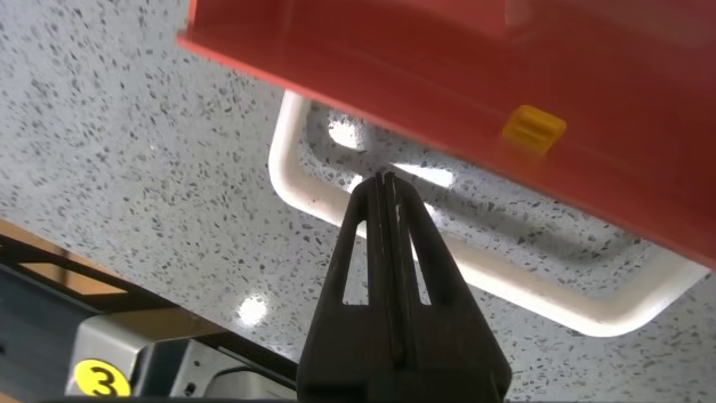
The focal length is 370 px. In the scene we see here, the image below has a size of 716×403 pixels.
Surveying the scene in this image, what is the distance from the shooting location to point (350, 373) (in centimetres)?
6.5

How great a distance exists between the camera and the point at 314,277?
7.74 inches

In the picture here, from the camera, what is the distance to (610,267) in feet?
0.534

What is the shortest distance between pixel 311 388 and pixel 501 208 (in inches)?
4.85

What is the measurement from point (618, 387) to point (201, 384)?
1.028ft

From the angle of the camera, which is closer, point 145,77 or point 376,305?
point 376,305

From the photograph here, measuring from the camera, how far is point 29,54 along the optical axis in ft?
0.566

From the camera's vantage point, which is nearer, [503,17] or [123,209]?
[503,17]

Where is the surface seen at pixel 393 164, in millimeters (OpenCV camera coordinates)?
(15, -16, 162)

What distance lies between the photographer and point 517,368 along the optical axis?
196 mm

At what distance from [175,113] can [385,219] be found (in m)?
0.125

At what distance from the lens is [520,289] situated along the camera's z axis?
0.455 ft

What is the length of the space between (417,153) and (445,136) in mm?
63

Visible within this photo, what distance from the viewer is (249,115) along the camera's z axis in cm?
16.5

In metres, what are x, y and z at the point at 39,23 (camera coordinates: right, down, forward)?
(-0.144, -0.080, 0.165)

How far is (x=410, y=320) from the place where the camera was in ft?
0.240

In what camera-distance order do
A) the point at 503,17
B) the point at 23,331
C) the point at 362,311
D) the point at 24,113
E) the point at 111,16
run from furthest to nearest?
the point at 23,331, the point at 24,113, the point at 111,16, the point at 503,17, the point at 362,311

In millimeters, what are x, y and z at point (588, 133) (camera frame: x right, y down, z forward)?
(88, -26, 142)

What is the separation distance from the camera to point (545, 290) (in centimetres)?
14.0

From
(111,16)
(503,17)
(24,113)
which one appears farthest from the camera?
(24,113)

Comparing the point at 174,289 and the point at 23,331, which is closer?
the point at 174,289

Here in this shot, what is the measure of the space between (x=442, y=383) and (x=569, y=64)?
0.124m

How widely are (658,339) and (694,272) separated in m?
0.075
